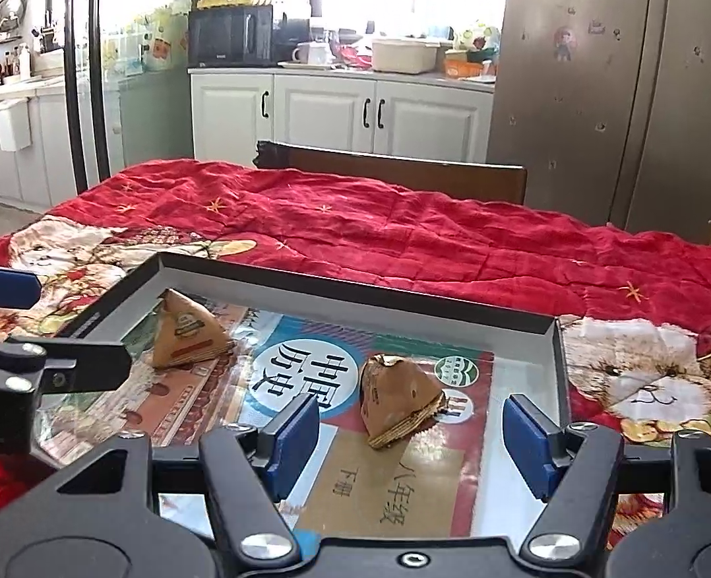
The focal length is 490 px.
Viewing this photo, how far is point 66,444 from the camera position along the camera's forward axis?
0.248m

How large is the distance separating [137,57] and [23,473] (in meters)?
2.141

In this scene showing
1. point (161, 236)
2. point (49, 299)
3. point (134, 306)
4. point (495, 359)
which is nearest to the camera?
point (495, 359)

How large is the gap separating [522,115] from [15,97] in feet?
9.310

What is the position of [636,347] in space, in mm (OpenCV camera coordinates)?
(221, 47, 343)

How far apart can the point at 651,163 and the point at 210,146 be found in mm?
1824

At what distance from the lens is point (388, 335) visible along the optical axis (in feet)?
1.157

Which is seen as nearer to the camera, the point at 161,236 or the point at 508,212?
the point at 161,236

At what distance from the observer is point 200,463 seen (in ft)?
0.277

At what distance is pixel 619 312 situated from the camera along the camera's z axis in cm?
38.9

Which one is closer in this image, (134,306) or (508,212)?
(134,306)

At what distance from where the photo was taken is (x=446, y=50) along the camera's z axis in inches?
69.81

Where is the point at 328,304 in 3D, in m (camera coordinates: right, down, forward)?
(-0.020, 0.011, 0.364)

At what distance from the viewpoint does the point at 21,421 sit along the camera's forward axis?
0.109m

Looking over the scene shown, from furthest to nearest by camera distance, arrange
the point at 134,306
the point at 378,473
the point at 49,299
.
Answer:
the point at 49,299 > the point at 134,306 > the point at 378,473

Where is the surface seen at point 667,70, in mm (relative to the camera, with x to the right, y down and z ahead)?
(829, -600, 1039)

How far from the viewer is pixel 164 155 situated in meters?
2.189

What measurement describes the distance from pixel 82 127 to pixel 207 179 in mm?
1497

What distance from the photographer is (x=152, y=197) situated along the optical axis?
60.8 cm

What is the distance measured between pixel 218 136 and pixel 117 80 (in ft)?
1.796

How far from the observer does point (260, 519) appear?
0.064m

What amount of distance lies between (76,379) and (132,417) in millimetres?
144
